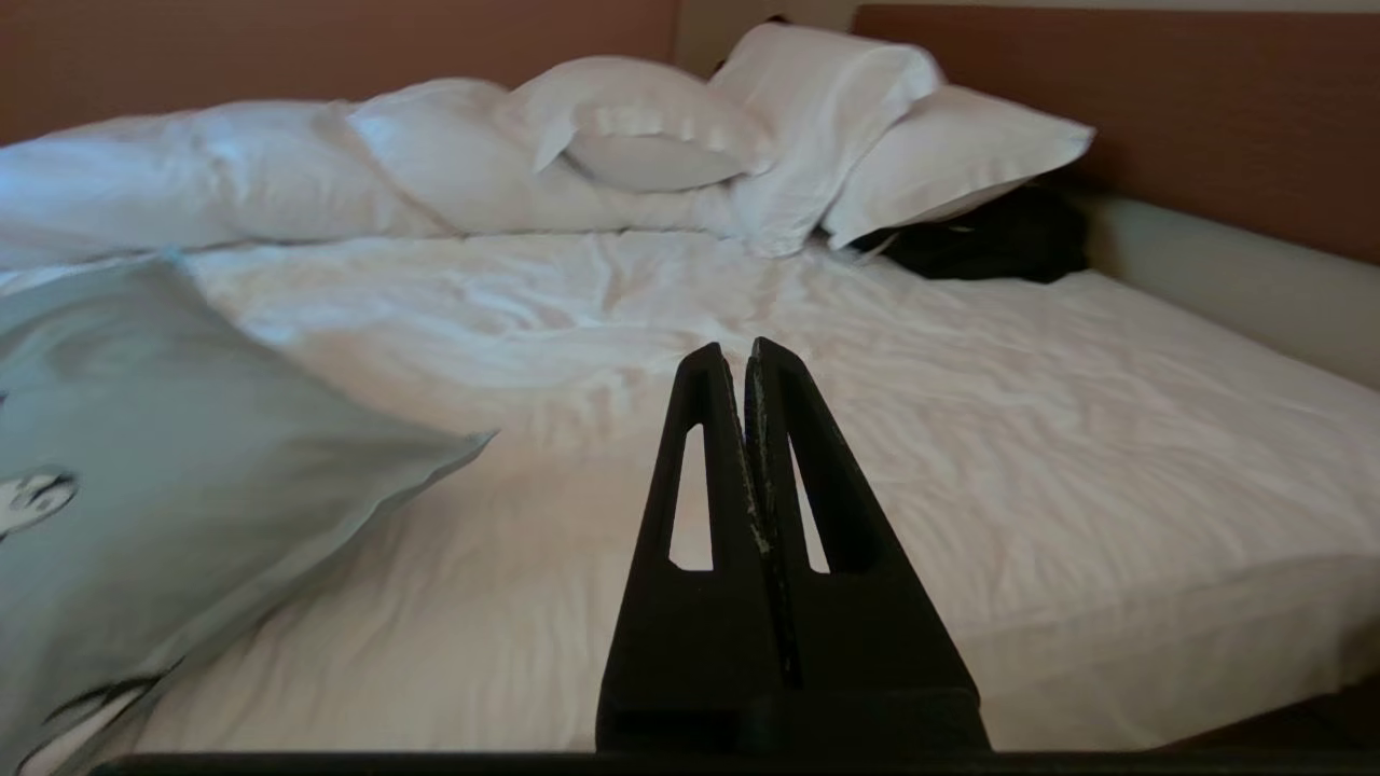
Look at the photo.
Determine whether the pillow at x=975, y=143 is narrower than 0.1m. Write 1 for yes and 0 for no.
0
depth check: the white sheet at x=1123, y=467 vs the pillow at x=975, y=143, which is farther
The pillow
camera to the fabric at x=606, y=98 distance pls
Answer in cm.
123.8cm
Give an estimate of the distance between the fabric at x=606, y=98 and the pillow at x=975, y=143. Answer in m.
0.653m
